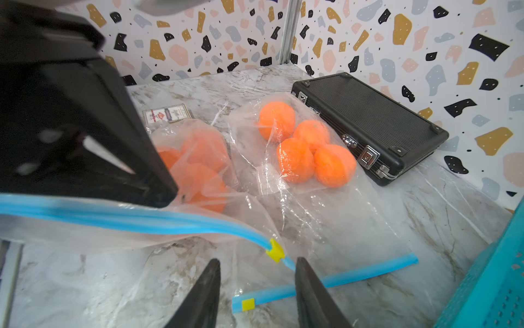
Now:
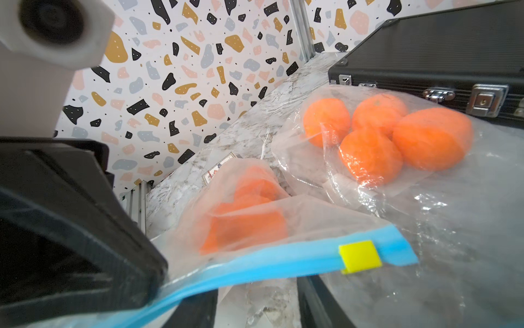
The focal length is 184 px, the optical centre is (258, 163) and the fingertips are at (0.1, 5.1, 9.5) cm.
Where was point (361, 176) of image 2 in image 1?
[286, 170]
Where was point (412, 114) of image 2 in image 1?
[331, 145]
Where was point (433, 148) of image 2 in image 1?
[332, 172]
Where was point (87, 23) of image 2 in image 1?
out of view
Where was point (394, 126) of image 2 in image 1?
[319, 146]
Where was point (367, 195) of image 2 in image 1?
[284, 184]
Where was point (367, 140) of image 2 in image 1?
[299, 148]
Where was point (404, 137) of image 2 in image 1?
[321, 157]
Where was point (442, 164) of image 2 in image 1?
[333, 184]
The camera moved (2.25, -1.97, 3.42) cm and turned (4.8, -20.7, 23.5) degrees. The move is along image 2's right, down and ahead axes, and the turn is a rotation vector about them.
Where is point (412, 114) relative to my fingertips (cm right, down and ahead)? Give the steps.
Same point in image 1: (331, 145)
Lens distortion: small
With the camera's turn undone = (331, 145) rotated by (-4.8, 20.7, -23.5) degrees = (407, 108)
Disparity in y = 108 - 114 = -6 px, too small to triangulate
Estimated depth ~ 22.0 cm
Right of the camera ~ 18.5 cm
Down from the camera ~ -5.4 cm
Offset = (right, down, depth) - fingertips = (18.5, -5.4, 22.0) - (0.1, 5.1, 9.5) = (18.4, -10.5, 12.5) cm
Between the fingers? no
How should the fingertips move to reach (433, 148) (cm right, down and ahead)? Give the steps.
Same point in image 1: (332, 172)
Lens distortion: small, but non-square pixels can throw off triangulation
Estimated depth ~ 19.4 cm
Right of the camera ~ 18.6 cm
Down from the camera ~ -1.4 cm
Offset = (right, down, depth) - fingertips = (18.6, -1.4, 19.4) - (0.1, 5.1, 9.5) = (18.5, -6.5, 9.9) cm
Between the fingers? no
